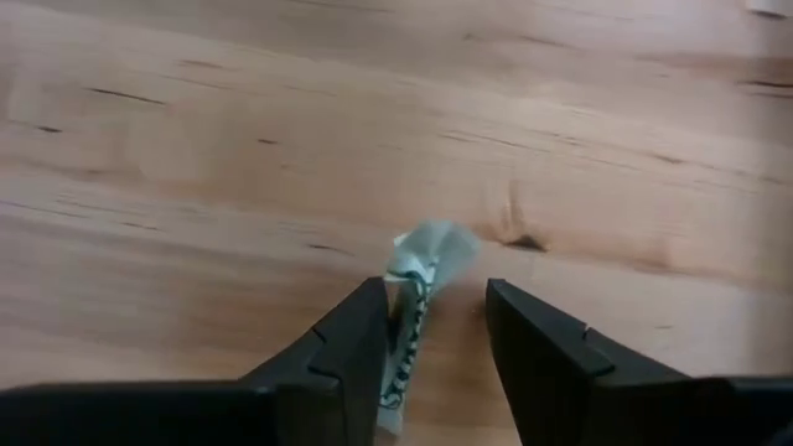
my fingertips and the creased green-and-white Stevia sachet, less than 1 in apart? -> yes
